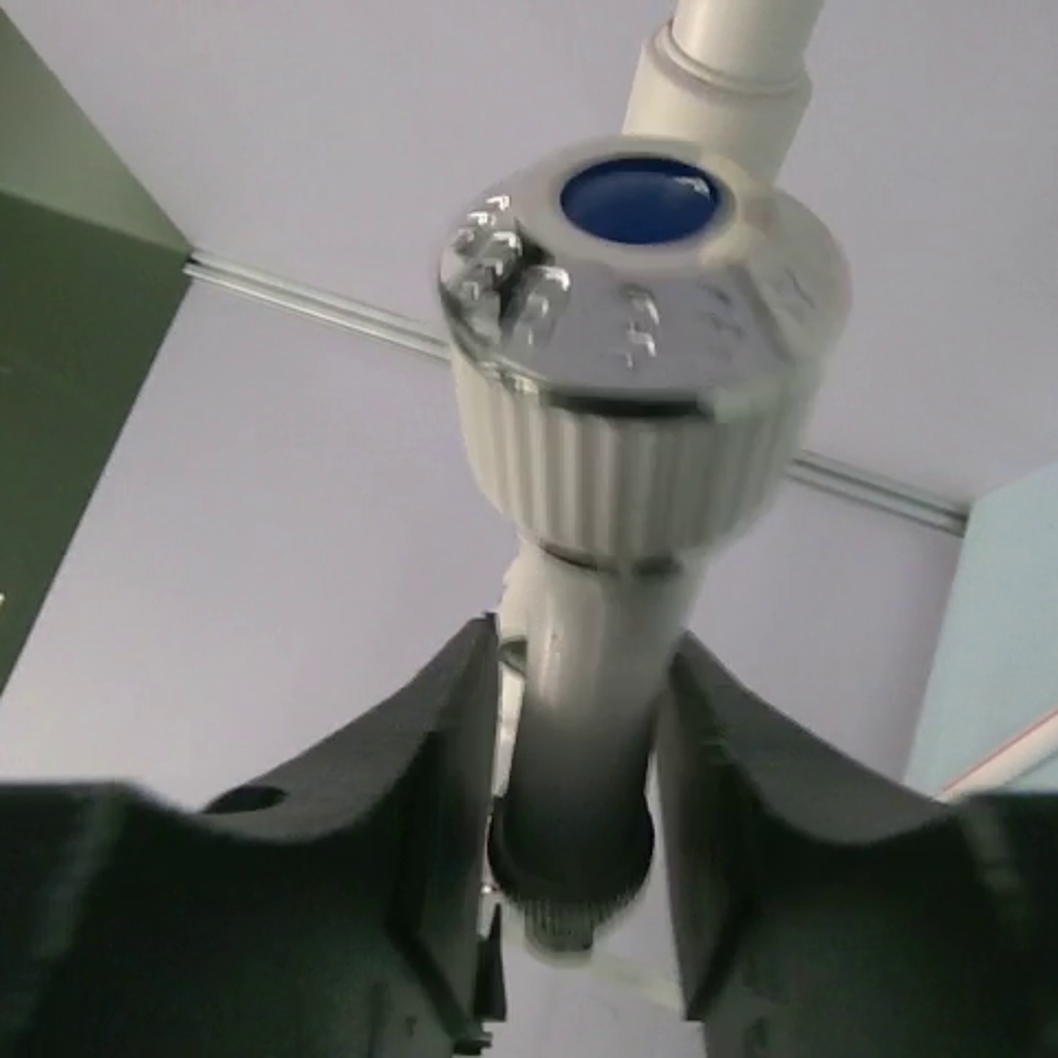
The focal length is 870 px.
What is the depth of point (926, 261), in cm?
58.8
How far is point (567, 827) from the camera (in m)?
0.122
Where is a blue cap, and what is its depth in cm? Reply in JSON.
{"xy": [624, 199], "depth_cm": 9.5}
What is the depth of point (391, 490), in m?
0.963
